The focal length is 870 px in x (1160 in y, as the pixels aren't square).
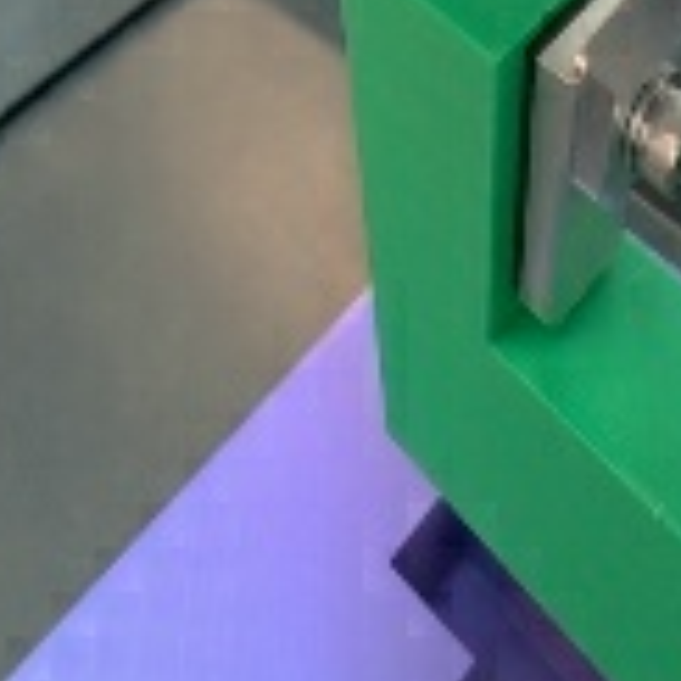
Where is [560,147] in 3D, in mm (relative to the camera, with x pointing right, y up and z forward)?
(29, 19, 113)

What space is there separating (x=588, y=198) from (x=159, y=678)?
0.182 meters

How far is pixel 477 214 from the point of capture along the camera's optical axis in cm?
12.6

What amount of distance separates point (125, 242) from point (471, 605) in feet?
0.695

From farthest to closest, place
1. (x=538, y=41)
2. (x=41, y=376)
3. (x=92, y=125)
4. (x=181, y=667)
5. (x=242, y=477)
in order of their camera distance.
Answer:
(x=92, y=125) → (x=41, y=376) → (x=242, y=477) → (x=181, y=667) → (x=538, y=41)

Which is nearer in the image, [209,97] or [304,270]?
[304,270]

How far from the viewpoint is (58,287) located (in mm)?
406

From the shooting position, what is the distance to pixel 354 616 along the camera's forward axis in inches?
10.13

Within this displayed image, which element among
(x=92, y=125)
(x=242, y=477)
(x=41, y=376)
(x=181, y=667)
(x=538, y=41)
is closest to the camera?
(x=538, y=41)

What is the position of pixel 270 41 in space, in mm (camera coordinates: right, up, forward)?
(-36, 118, 470)

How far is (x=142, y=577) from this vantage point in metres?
0.272

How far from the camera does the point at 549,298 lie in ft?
0.437

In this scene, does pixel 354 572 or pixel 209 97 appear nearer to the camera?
pixel 354 572

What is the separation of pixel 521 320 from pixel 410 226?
0.022 metres

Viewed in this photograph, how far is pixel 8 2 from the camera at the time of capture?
0.463 m

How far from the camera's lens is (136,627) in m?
0.265

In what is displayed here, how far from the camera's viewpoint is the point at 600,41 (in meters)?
0.106

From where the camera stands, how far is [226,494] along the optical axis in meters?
0.282

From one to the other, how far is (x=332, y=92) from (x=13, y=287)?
16.6cm

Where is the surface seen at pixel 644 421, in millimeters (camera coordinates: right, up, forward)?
(48, -10, 133)

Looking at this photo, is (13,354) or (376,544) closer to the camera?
(376,544)

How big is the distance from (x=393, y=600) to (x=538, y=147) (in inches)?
6.34

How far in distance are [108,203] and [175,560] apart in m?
0.192
